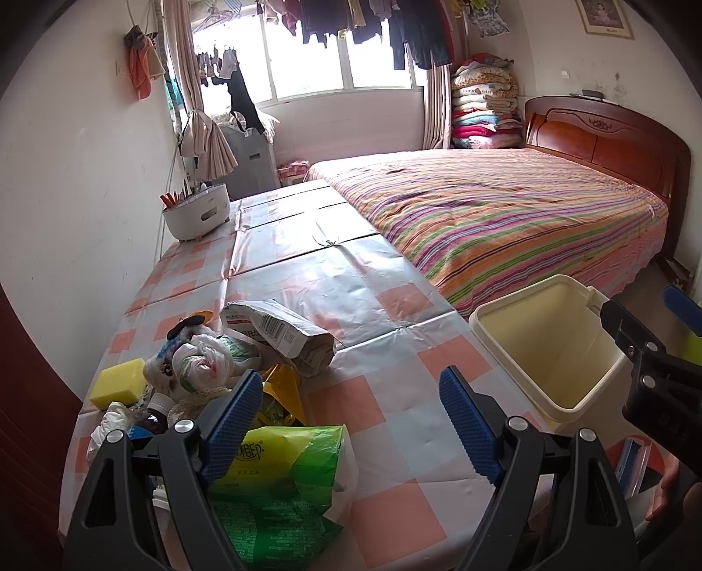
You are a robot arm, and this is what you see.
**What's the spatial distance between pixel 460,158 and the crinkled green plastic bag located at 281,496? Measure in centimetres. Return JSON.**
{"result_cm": 151}

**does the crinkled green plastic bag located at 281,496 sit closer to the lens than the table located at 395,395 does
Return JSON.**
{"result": true}

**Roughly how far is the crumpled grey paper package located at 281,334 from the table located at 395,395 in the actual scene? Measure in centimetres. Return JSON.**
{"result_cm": 11}

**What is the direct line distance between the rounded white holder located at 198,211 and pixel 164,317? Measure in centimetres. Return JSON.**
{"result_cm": 38}

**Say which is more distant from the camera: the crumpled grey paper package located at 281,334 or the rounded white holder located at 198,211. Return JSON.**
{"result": "rounded white holder"}

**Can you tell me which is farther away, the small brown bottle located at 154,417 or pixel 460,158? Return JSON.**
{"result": "pixel 460,158"}

